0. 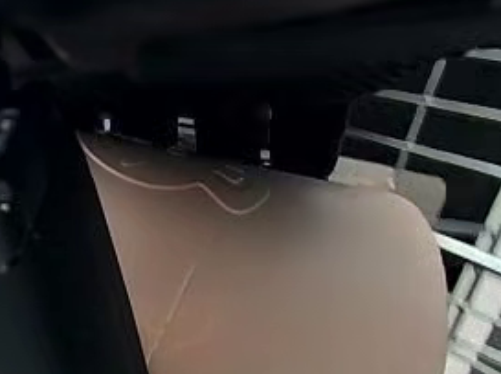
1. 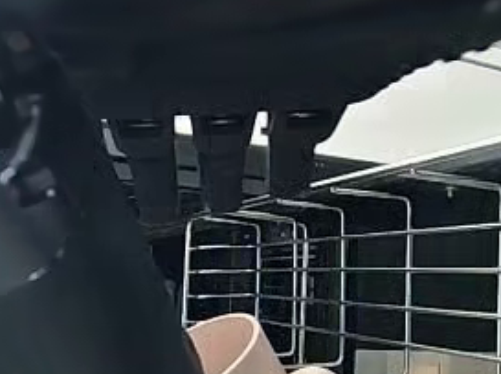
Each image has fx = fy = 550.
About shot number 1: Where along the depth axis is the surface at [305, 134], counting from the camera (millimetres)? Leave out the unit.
127
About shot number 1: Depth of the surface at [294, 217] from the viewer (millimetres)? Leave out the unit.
413
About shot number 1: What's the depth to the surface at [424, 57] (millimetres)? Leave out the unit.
72
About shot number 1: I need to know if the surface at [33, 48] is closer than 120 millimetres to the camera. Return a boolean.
true
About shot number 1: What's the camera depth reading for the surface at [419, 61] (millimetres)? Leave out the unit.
73
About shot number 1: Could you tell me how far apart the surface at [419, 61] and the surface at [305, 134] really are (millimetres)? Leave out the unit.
55
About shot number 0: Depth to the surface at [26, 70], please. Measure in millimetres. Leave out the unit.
57
